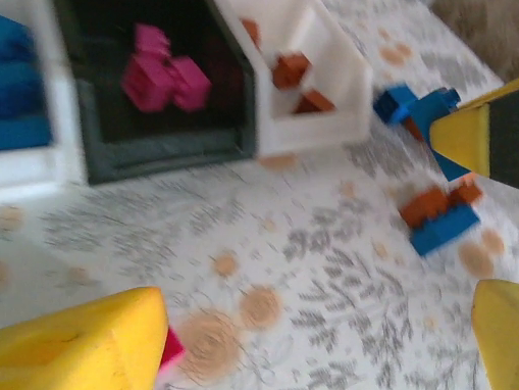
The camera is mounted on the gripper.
[request] which way does the pink lego at column 193, row 85 need to move to get to the blue brick at column 449, row 226? left or right?
[reply] right
[request] The pink lego at column 193, row 85 stays where it is. Does the blue brick at column 449, row 226 need to move up or down in the image to get there?
[reply] up
